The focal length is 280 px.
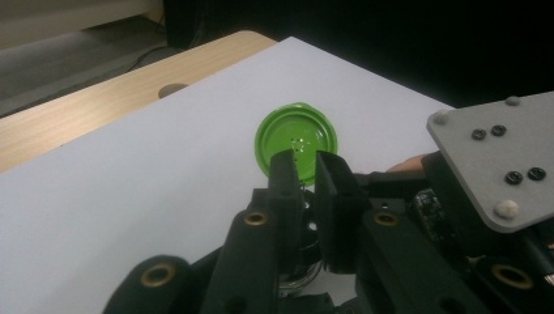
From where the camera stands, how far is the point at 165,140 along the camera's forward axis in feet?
0.95

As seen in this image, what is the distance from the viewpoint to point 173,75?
0.41 meters

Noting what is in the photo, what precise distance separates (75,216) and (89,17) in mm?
1370

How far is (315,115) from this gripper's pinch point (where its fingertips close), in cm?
3.1

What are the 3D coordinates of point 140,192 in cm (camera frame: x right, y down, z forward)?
(-11.7, 3.1, 24.3)

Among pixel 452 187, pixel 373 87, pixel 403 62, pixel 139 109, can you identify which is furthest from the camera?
pixel 403 62

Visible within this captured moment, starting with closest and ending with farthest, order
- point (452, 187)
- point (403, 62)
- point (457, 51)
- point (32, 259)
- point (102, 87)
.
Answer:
point (452, 187) < point (32, 259) < point (102, 87) < point (457, 51) < point (403, 62)

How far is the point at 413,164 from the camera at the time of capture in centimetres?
16.7

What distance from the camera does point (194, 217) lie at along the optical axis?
0.23m

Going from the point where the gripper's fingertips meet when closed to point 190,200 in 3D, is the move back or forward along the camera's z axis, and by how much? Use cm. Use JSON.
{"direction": "forward", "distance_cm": 13.2}

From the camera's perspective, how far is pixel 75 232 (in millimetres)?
211

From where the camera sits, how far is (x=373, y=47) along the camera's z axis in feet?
1.94

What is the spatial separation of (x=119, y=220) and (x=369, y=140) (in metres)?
0.27

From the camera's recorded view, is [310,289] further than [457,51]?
No

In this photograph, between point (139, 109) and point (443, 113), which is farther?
point (139, 109)

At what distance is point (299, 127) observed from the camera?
13.1cm

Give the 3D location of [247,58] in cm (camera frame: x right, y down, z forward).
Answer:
(-4.5, -15.0, 42.9)

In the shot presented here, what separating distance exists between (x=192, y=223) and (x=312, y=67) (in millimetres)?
312

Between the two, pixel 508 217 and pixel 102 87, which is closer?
pixel 508 217

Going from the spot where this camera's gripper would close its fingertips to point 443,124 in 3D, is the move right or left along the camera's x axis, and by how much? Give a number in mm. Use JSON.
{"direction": "right", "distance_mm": 58}

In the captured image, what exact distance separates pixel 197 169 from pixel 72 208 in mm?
103

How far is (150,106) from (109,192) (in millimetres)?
121

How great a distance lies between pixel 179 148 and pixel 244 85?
5.45 inches

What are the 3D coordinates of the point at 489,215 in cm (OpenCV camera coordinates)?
(6.6, 1.8, 8.8)

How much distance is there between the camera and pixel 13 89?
1203 mm

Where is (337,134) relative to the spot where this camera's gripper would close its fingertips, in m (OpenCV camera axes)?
(0.063, -0.035, 0.225)

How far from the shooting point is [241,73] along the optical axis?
39.6 cm
